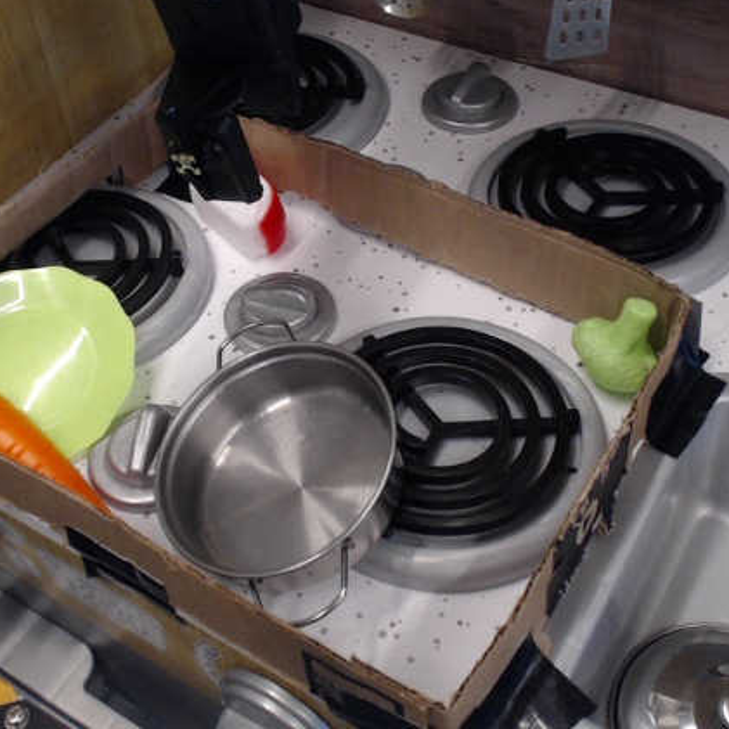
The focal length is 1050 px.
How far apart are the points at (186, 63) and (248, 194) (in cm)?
5.9
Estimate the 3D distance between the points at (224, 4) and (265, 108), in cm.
9.9
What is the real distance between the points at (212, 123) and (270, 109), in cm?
8.0
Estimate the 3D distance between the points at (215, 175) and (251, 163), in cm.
1.8
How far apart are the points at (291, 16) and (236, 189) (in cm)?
7.7
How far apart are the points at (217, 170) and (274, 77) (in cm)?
5.8
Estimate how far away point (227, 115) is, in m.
0.417
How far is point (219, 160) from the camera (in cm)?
41.9
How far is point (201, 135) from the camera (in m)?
0.410
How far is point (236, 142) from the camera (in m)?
0.418
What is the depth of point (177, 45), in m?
0.411
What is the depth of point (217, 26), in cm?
39.8
